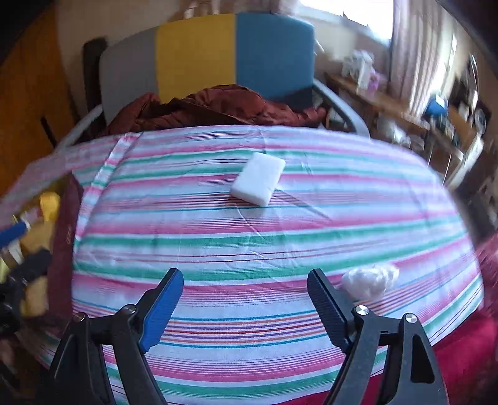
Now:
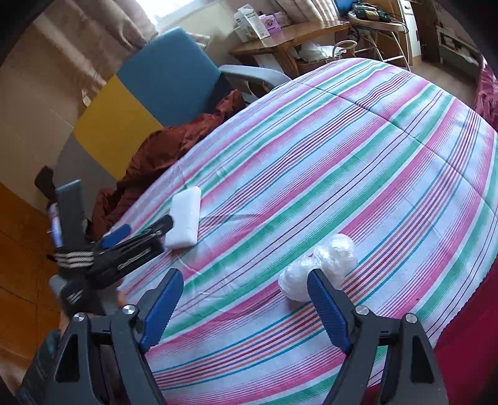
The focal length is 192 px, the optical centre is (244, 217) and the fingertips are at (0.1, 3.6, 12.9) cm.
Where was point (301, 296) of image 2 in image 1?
[359, 294]
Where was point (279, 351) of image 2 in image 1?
[317, 334]
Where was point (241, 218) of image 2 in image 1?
[315, 212]
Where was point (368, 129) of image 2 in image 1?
[412, 215]
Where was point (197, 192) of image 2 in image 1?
[282, 165]
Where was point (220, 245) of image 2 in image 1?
[290, 223]
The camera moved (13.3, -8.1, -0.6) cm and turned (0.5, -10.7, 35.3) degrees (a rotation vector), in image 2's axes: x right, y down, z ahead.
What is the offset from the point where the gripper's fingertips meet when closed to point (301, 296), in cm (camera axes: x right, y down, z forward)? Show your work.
Same point in image 1: (359, 294)
Lens distortion: too large to triangulate
Estimated depth ≈ 14.9 cm
Right of the camera ≈ 4.8 cm
Down from the camera ≈ 6.8 cm
Offset = (right, down, depth) - fingertips = (4.8, 6.8, 14.9) - (0.1, 3.6, 12.9) = (4.7, 3.2, 2.0) cm
Is that point where the fingertips would close? no
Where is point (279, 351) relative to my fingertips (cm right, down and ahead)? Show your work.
Same point in image 1: (317, 334)
Lens distortion: too large to triangulate
Estimated depth ≈ 15.2 cm
Right of the camera ≈ 3.4 cm
Down from the camera ≈ 13.2 cm
Offset = (right, down, depth) - fingertips = (3.4, 13.2, 15.2) - (0.1, 3.6, 12.9) = (3.3, 9.6, 2.3) cm
Is that point where the fingertips would close? no
